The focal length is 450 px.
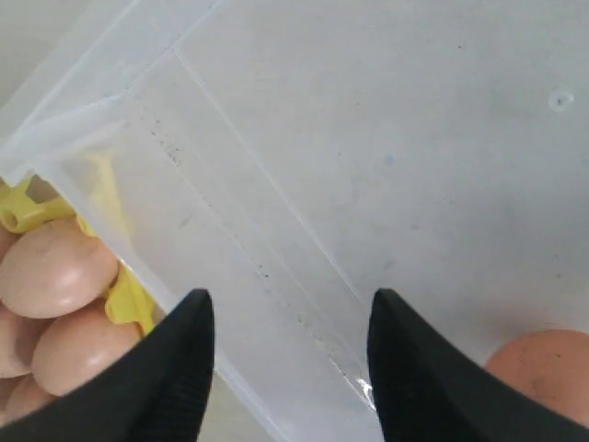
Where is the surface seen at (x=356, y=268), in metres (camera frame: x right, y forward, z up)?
(0.032, 0.226, -0.033)

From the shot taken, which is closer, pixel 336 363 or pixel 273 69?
pixel 273 69

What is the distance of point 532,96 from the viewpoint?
17.1cm

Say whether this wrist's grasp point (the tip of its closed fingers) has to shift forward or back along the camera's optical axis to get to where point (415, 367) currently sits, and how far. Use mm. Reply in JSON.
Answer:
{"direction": "back", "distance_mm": 35}

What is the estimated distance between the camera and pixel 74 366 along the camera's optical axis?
0.677ft

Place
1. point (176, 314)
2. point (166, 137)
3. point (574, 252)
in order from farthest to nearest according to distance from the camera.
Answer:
point (166, 137), point (574, 252), point (176, 314)

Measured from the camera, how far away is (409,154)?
0.20 metres

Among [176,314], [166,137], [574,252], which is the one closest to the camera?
[176,314]

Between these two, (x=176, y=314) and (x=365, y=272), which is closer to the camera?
(x=176, y=314)

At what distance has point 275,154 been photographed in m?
0.21

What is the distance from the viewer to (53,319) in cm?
22.0

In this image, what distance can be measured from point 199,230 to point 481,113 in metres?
0.15

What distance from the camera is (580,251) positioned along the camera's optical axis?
0.619ft

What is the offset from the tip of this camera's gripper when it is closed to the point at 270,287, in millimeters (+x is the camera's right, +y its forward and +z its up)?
(-12, 125, -15)

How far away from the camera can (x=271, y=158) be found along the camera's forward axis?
21.6cm

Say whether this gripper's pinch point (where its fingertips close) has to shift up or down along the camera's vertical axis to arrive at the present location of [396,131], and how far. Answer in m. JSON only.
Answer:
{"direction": "up", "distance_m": 0.062}

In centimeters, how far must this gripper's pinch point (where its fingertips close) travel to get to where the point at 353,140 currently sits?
10.3

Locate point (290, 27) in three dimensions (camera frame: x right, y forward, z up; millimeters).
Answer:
(-1, 188, 72)

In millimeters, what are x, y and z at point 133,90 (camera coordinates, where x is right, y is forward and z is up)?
(-79, 225, 55)

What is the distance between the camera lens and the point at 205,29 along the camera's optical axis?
201 millimetres

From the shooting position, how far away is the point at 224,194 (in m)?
0.23

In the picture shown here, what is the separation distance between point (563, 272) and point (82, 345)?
0.703 feet

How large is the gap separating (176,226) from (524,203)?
0.17m

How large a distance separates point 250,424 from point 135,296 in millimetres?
125

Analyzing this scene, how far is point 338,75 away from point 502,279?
11.6 centimetres

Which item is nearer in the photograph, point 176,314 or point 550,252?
point 176,314

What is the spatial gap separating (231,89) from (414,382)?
0.16 m
